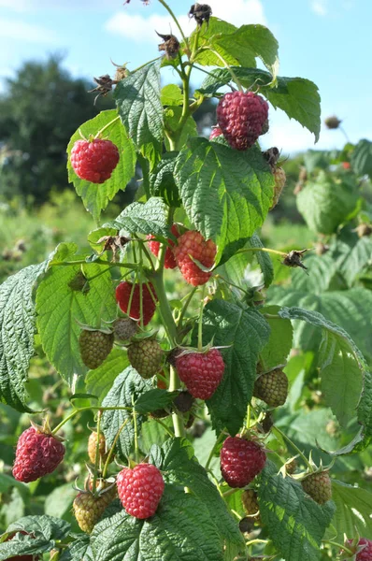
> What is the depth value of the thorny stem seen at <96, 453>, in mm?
461 mm
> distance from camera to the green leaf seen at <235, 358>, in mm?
447 mm
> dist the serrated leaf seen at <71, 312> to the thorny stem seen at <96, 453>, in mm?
65 mm
